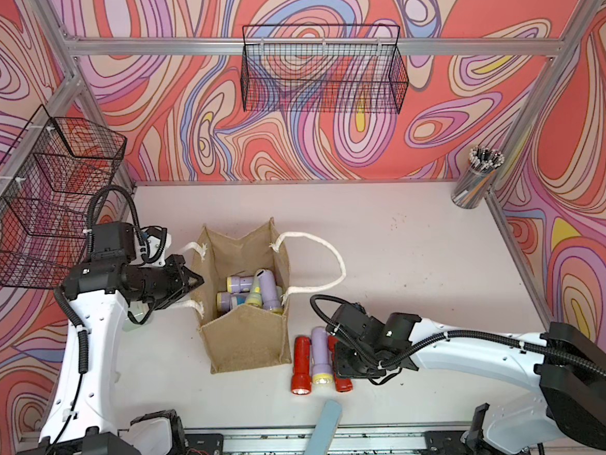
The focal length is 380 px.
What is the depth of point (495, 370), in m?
0.490
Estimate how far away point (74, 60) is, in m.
0.913
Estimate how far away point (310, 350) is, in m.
0.871
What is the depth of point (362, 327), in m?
0.651
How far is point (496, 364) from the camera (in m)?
0.483
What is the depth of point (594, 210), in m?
0.832
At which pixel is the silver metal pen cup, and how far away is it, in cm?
(484, 162), 103.1 cm
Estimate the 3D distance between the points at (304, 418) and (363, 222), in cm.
55.8
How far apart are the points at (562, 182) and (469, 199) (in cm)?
24.5
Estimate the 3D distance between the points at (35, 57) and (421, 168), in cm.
107.8
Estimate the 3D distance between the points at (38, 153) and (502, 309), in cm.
112.1
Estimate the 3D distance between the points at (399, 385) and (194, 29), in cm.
94.4
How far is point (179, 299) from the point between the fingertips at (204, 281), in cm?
7.8
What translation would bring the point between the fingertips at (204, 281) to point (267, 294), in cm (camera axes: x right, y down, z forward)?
12.1, 4.4, 9.1
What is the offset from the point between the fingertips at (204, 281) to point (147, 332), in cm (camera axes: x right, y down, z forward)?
-17.5, 14.9, 15.7
